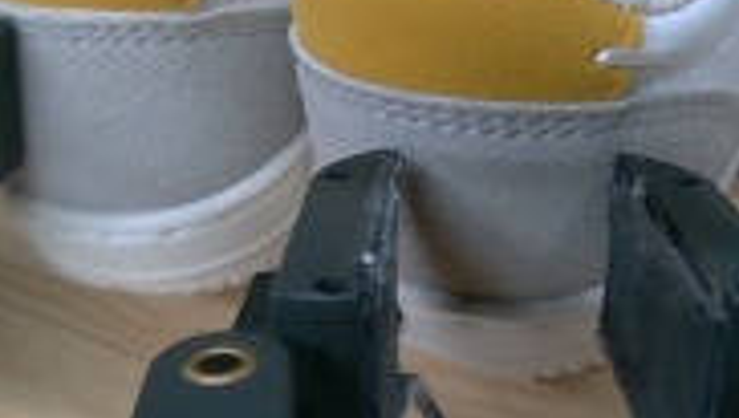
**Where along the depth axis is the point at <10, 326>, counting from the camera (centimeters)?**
18.7 cm

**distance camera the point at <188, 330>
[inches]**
6.9 in

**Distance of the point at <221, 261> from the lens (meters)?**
0.141 m

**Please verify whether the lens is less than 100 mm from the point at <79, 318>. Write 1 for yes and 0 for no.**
0

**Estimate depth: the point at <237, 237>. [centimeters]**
13.7 cm

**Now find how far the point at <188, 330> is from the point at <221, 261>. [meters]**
0.040 m

